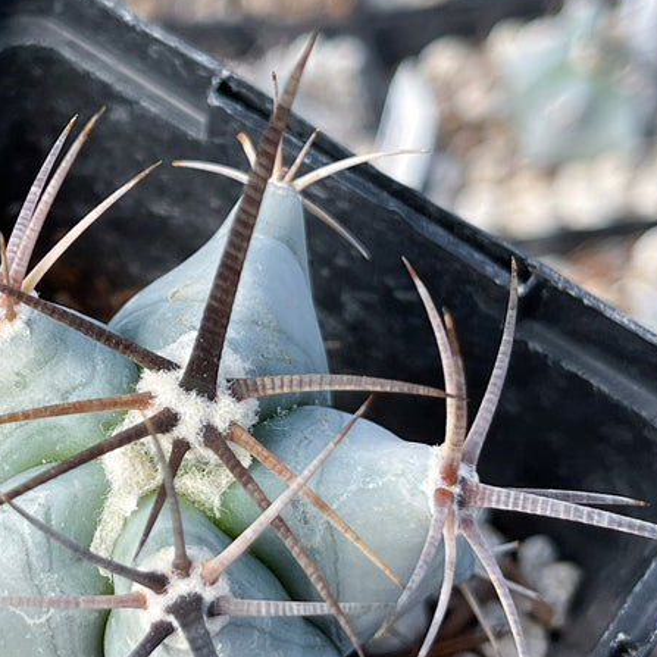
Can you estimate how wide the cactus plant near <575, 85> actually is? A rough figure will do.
Around 4 centimetres
